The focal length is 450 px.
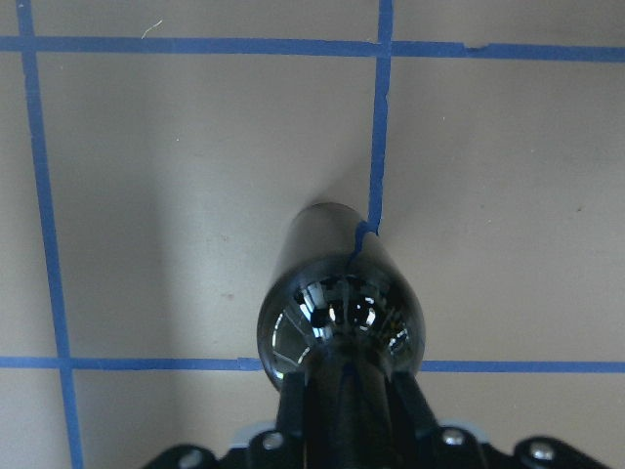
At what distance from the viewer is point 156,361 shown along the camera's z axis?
0.36 meters

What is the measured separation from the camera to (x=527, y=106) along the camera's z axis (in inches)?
12.33

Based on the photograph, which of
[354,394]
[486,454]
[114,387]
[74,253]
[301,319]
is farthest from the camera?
[114,387]

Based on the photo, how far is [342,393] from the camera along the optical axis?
0.446 ft

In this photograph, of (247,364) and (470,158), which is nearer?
(470,158)

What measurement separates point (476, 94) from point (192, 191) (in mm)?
211

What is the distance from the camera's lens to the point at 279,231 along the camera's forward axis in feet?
1.10

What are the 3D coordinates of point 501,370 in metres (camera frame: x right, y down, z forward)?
(0.147, 0.112, 0.363)

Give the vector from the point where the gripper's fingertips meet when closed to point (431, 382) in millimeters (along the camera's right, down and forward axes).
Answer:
(81, 62, 206)

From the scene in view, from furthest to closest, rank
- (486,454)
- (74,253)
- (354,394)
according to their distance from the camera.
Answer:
(74,253)
(354,394)
(486,454)

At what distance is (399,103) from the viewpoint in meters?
0.31

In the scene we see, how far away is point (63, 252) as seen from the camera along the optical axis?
33.8 centimetres

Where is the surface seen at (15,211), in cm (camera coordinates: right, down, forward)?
(-22.3, -1.5, 33.1)

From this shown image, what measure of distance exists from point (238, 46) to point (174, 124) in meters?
0.07

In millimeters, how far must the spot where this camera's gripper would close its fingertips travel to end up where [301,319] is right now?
36

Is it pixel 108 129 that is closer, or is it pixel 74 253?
pixel 108 129

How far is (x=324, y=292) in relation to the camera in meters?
0.18

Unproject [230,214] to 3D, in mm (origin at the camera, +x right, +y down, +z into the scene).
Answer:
(-64, -13, 332)

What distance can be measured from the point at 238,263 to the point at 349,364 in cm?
20.4

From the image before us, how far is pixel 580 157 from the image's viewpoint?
0.32 meters

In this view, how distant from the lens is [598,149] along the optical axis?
32.0cm

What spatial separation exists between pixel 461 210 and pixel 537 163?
0.204 ft

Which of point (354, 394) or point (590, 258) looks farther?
point (590, 258)

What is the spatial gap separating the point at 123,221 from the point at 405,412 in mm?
270

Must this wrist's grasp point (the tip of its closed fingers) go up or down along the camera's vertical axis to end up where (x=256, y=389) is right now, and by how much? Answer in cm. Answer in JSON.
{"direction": "down", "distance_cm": 6.8}

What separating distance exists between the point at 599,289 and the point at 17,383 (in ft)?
1.54

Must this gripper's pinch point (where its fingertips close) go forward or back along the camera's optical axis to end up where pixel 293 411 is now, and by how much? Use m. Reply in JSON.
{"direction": "back", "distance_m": 0.029}
